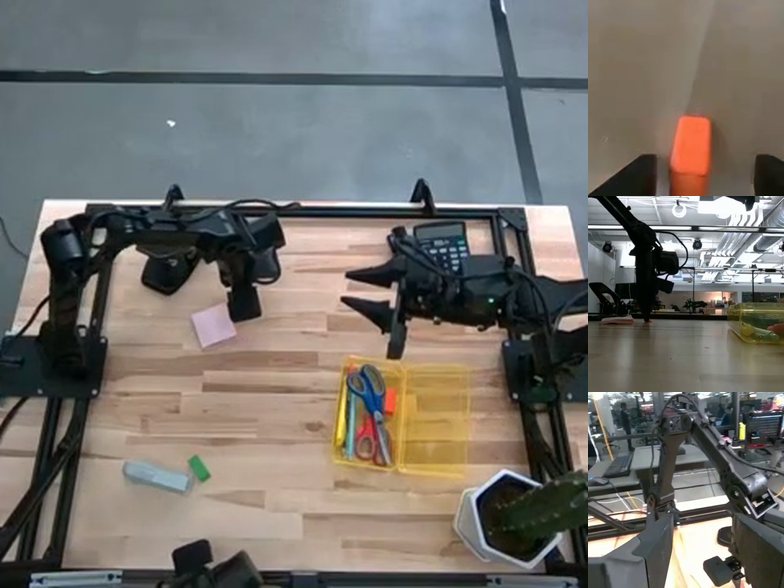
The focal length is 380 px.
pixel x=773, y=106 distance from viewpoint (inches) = 4.1
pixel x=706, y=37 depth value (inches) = 3.9
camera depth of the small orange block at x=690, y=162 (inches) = 3.9
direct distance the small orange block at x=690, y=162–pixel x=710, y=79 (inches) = 0.9
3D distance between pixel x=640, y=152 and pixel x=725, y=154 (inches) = 0.9
